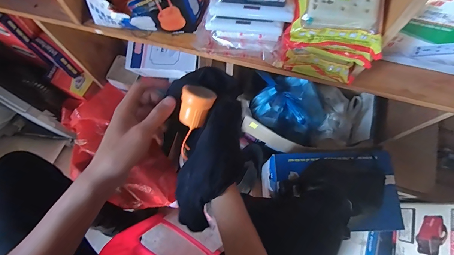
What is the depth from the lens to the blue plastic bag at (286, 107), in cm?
77.8
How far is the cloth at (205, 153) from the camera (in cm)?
35.8
